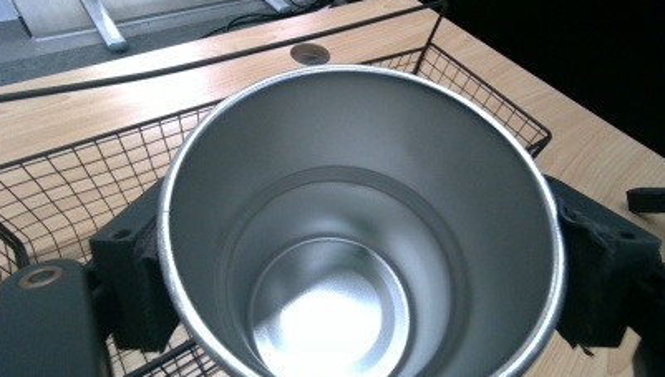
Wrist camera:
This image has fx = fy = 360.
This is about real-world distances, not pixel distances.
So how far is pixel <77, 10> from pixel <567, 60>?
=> ~1.814 m
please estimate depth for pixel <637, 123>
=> ~0.649 m
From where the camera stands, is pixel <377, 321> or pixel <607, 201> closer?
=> pixel <377, 321>
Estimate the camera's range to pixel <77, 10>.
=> ~1.518 m
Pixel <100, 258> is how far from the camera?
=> ~0.066 m
